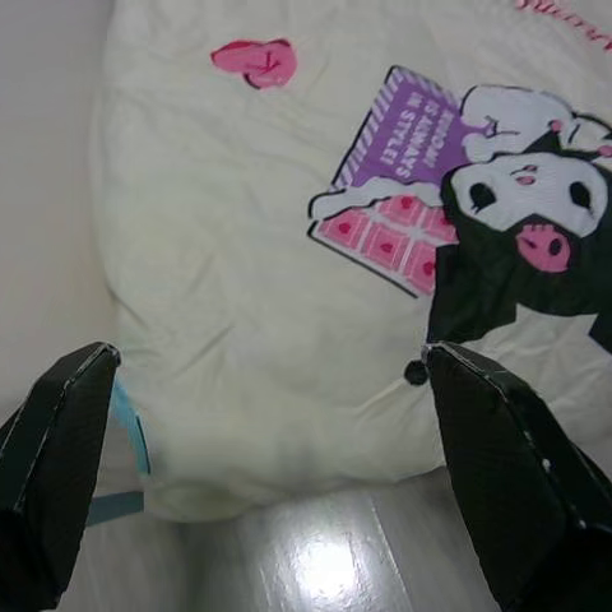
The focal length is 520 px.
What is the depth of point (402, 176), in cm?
36.0
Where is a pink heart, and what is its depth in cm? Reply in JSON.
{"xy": [268, 64], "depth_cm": 42.4}
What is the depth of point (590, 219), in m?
0.352
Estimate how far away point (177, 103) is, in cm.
39.9
